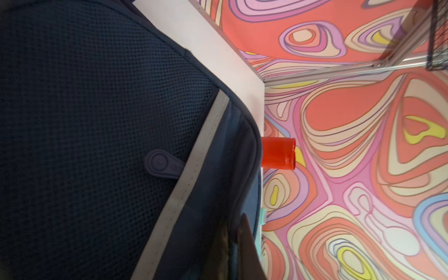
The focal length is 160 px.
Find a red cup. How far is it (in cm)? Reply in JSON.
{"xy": [279, 147], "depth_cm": 49.8}
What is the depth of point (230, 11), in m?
0.380
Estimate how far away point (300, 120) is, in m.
0.719
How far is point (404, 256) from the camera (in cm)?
54.1
